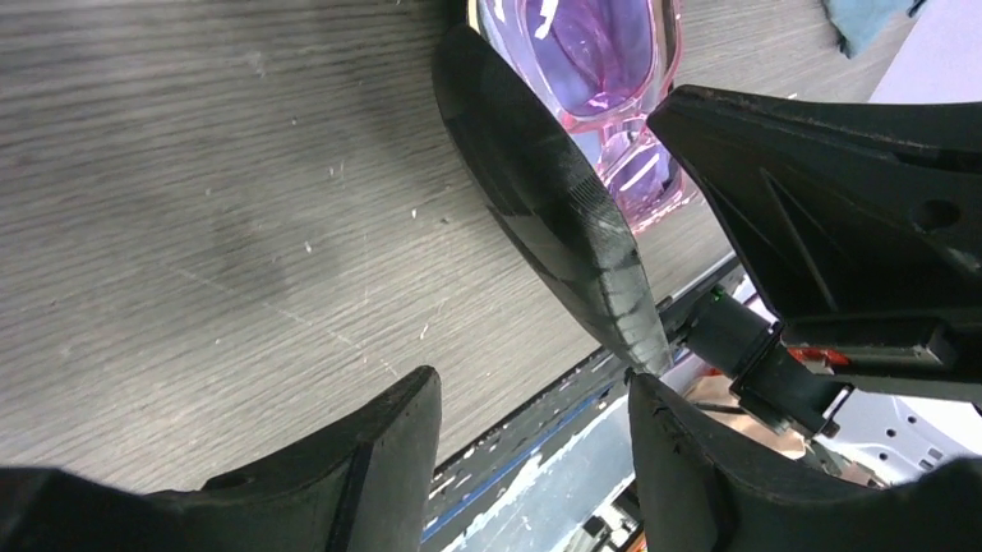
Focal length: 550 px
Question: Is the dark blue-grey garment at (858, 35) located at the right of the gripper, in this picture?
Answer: yes

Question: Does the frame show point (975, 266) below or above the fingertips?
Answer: above

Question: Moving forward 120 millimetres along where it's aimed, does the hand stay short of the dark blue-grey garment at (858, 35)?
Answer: yes

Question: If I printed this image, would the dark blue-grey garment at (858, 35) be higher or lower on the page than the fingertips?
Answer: higher

